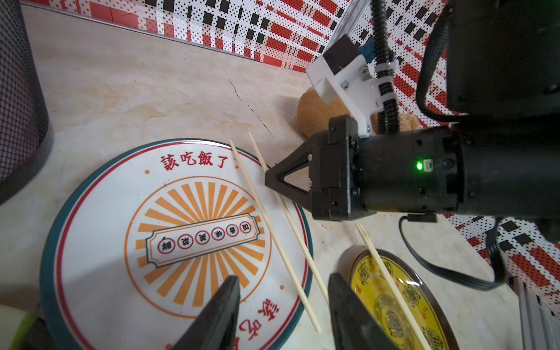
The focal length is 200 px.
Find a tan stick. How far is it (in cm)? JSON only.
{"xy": [236, 153], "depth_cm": 24.1}
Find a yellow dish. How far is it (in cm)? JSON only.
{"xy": [368, 283], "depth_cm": 23.6}
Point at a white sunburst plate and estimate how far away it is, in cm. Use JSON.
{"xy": [158, 227], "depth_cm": 16.8}
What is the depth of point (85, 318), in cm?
11.2
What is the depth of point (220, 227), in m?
0.194
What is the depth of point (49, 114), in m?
0.189
